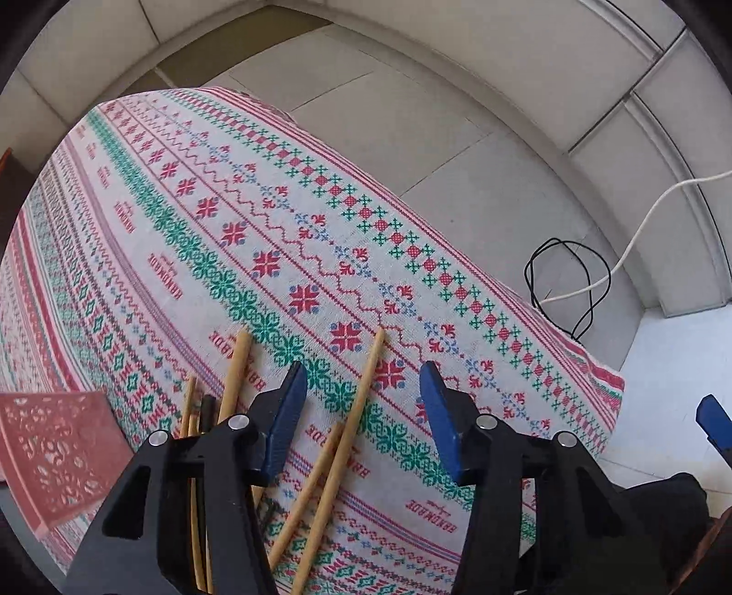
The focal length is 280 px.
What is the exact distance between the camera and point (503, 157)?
1.584 feet

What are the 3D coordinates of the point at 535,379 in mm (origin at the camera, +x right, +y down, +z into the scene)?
(104, 49, 146)

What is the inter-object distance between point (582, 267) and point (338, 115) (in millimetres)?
587

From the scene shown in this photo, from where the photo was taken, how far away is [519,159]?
48.6cm

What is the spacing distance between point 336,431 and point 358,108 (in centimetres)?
57.2

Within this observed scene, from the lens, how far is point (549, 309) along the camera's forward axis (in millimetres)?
439

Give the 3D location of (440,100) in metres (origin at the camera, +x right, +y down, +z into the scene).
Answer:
(0.167, -0.444, 0.500)

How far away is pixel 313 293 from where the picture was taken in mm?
148

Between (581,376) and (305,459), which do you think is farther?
(581,376)

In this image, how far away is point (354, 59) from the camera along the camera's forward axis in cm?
51.3

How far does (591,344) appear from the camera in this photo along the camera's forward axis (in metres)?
0.43

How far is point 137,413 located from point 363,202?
20.1cm

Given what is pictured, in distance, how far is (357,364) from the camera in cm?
14.4

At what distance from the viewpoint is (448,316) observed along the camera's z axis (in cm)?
15.0

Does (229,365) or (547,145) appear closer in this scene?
(229,365)

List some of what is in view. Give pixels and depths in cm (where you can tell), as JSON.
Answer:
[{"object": "pink perforated holder", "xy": [55, 452]}, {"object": "wooden chopsticks", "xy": [361, 389], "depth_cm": 13.8}, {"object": "table", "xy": [192, 214], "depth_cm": 15.1}]

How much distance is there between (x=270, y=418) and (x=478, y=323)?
0.12 m

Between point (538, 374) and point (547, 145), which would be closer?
point (538, 374)
